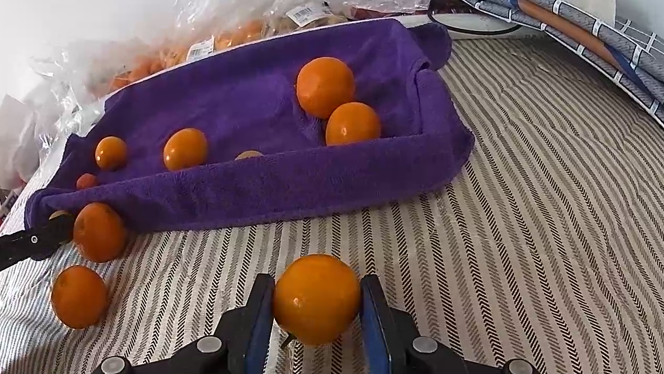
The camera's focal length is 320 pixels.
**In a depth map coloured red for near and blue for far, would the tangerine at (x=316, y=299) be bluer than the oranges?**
no

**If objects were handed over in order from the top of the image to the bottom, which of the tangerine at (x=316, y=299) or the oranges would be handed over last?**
the tangerine

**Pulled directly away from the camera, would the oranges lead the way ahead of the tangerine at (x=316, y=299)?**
yes

